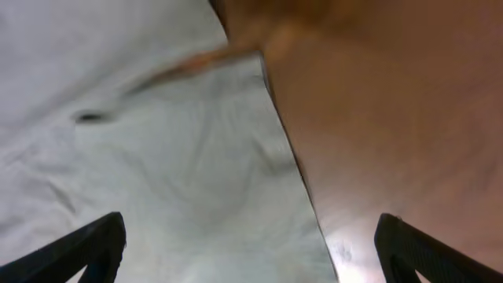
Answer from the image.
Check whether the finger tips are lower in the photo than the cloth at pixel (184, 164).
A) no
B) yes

B

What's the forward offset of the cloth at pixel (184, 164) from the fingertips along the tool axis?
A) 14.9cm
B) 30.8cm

A

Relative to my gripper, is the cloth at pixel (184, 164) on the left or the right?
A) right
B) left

B

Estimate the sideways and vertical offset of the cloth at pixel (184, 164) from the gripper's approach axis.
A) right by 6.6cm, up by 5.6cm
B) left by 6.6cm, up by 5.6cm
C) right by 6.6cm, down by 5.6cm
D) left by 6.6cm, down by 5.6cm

D

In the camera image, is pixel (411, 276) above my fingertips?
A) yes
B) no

B

